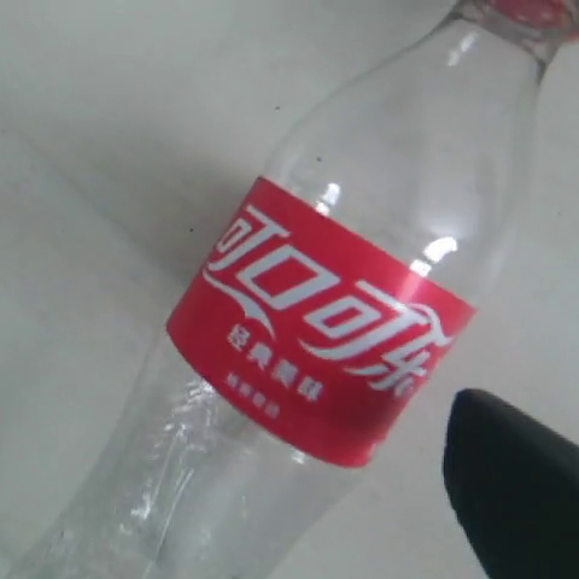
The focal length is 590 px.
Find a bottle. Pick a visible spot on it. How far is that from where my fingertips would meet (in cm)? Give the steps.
Where the fingertips would meet: pixel (218, 432), depth ≈ 12.0 cm
Bottle: pixel (358, 256), depth ≈ 12.4 cm
Ahead = object depth − fingertip depth = 12.4 − 12.0 = 0.4 cm
Right of the fingertips ≈ 2.9 cm
Down from the fingertips ≈ -3.6 cm
Straight-line distance = √(ahead² + right² + down²) = √(0.4² + 2.9² + (-3.6)²) = 4.6 cm
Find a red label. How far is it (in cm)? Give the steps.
Location: (313, 331)
Opposite edges: (207, 264), (412, 395)
Span in the image = √((412 − 207)² + (395 − 264)²) = 243 px
True span ≈ 5.6 cm
Depth = focal length × true span ÷ span in the image = 590 × 5.6 ÷ 243 = 13.6 cm
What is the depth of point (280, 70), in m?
0.19
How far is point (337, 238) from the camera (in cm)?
12.6
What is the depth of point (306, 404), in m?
0.13
